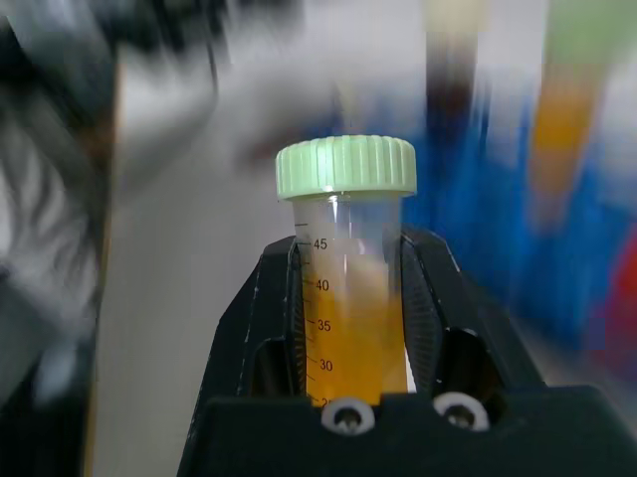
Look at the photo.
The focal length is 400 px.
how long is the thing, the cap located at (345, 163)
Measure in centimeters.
3.2
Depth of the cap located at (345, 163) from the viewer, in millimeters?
83
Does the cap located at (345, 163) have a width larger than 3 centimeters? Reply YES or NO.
NO
